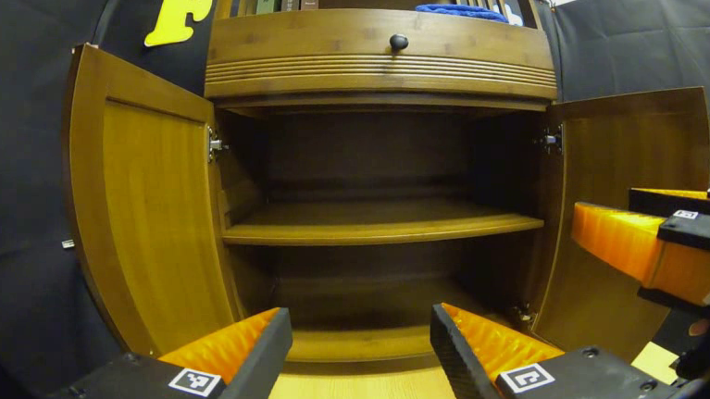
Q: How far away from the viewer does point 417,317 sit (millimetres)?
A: Approximately 638 mm
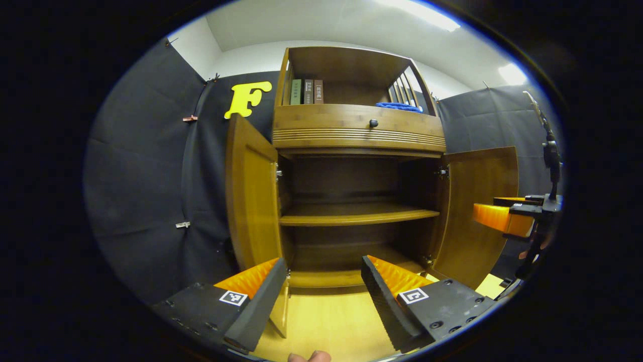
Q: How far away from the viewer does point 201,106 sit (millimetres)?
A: Approximately 730 mm
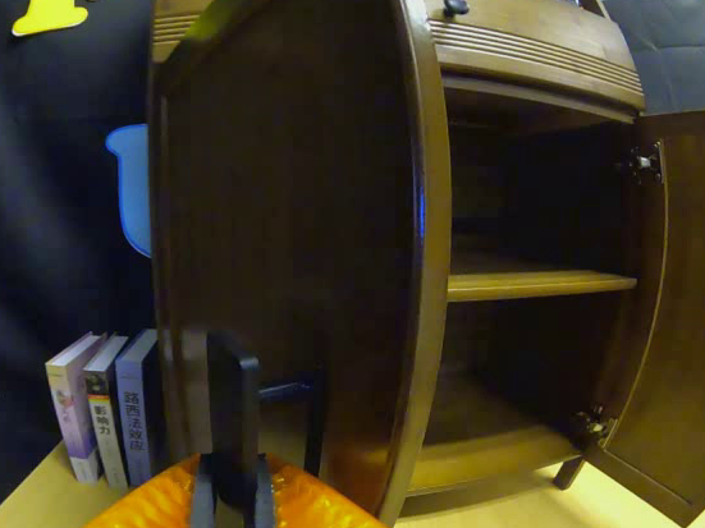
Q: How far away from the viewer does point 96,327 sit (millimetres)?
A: Approximately 714 mm
